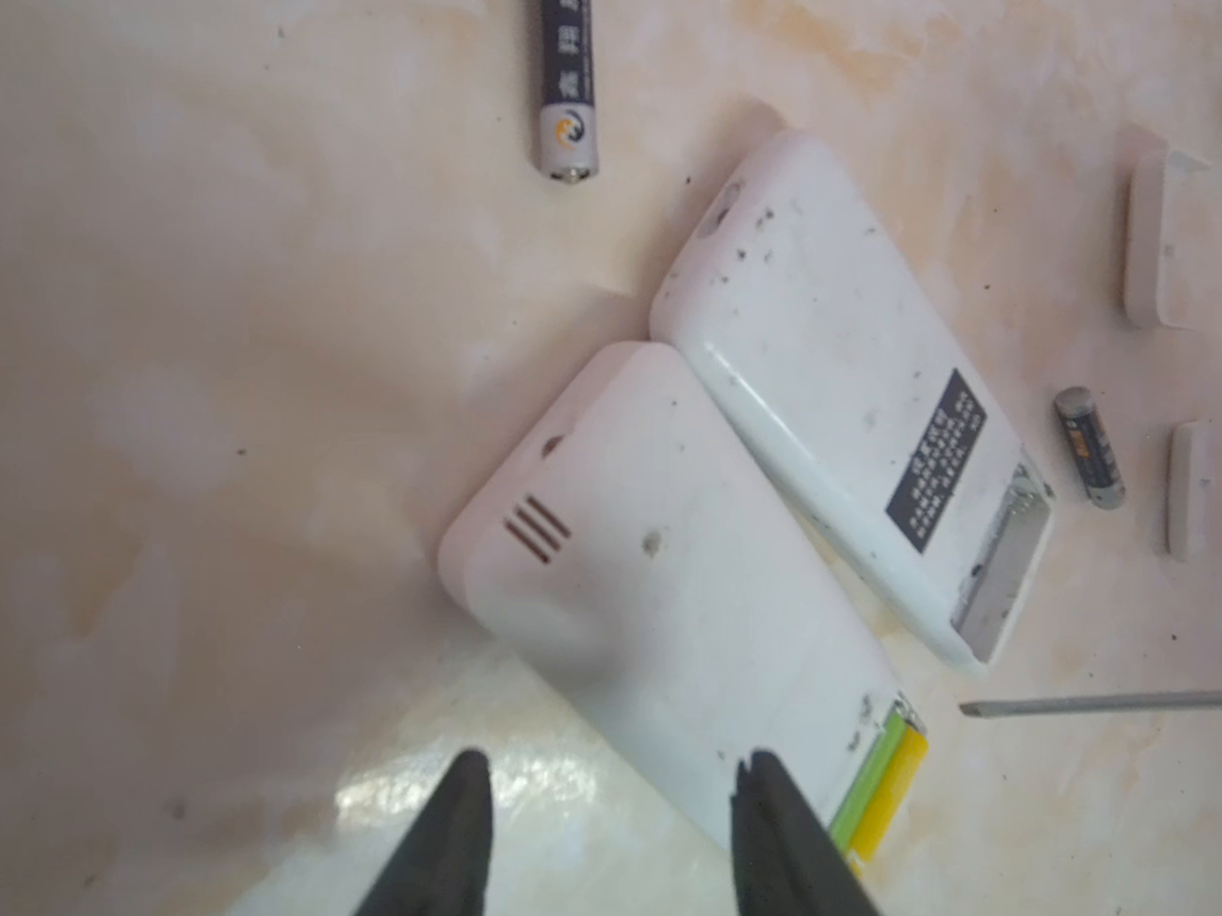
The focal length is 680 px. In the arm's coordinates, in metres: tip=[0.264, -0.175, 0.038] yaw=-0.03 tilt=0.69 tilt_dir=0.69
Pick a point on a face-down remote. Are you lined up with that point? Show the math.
Face-down remote: at (675, 598)
Where the gripper would land if lowered straight down: (510, 703)
Error right in the picture ≈ 0.021 m
Error up in the picture ≈ 0.020 m
Picture right, in the arm's axes = (cos(yaw), sin(yaw)) = (cos(-0.03), sin(-0.03)) = (1.000, -0.030)
Picture up, in the arm's axes = (-sin(yaw), cos(yaw)) = (0.030, 1.000)
Move = error right × picture right + error up × picture up = 0.021 × (1.000, -0.030) + 0.020 × (0.030, 1.000) = (0.022, 0.019) m
New position = tip + move = (0.264, -0.175) + (0.022, 0.019) = (0.286, -0.156) m
Distance to move = √(0.022² + 0.019²) = 0.029 m
Lined up (within 0.02 m)? 0.029 ≥ 0.02, so no
